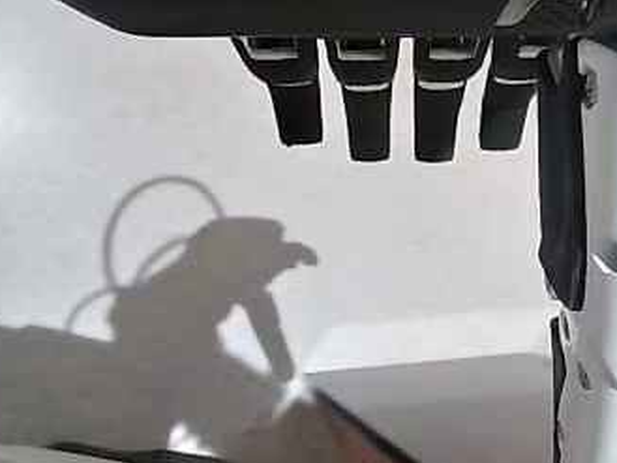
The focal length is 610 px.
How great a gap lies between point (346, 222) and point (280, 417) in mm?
200

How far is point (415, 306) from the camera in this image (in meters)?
0.64

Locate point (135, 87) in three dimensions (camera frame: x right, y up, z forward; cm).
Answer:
(-16.6, 14.3, 62.7)

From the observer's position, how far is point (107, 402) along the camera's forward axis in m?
0.56

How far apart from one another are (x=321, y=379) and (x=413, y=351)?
0.10 m

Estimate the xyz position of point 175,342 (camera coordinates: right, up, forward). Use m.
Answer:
(-0.117, -0.099, 0.585)

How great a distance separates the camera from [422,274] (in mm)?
649

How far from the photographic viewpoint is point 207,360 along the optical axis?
1.929 ft

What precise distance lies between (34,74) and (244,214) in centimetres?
23.0

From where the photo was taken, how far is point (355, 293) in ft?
2.07

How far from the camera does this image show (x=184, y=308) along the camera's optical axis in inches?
23.33

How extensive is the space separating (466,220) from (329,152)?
17.2 centimetres

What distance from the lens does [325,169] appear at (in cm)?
65.2

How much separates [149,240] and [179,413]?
157 millimetres

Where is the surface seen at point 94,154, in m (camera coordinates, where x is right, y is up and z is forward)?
(-0.195, 0.073, 0.604)

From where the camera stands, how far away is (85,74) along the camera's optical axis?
61.9cm

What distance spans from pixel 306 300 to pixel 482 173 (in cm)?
25.5

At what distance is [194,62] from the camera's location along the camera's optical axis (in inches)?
25.41
